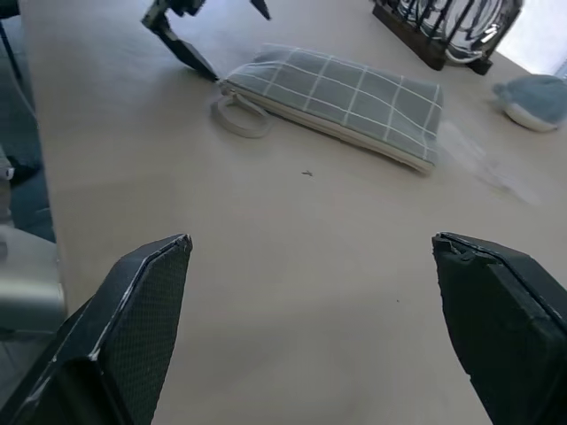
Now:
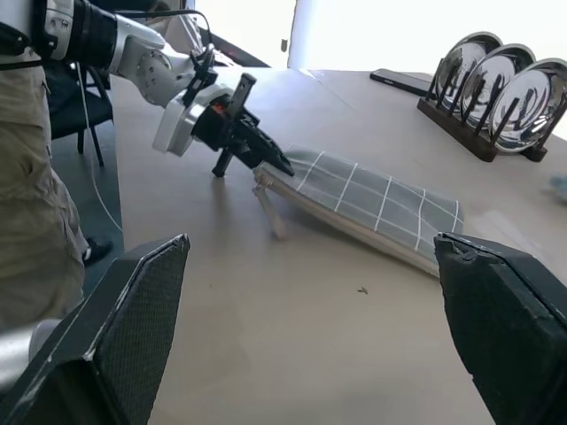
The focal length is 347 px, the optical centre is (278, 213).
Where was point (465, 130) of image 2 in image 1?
[418, 37]
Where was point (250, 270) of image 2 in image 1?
[190, 151]
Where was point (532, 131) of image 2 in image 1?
[482, 41]
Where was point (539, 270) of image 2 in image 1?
on the gripper
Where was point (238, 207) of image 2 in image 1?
[177, 90]
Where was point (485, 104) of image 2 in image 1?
[439, 11]
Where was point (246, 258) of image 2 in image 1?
[186, 140]
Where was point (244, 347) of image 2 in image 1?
[183, 221]
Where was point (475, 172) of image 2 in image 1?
[425, 78]
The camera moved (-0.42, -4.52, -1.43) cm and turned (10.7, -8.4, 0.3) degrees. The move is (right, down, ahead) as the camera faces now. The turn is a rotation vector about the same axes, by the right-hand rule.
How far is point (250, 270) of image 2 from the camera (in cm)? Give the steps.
In image 1: (190, 151)
Lens distortion: small
Corrected for the turn = (190, 151) rotated by (-10.7, 8.4, -0.3) degrees = (243, 218)
Disparity in y = 218 - 270 = -52 px
Pixels from centre = 218 - 213 = 5 px
Depth = (focal length * move down - pixels from centre * move ahead) / disparity = (347 * (-4.52) - 5 * (-1.43)) / (-52) = (-1568.44 - (-7.15)) / (-52) = -1561.29 / (-52) = 30.0 cm
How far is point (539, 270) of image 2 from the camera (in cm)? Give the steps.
In image 1: it moves with the camera, so can't triangulate
Depth by eye ≈ 7.0 cm
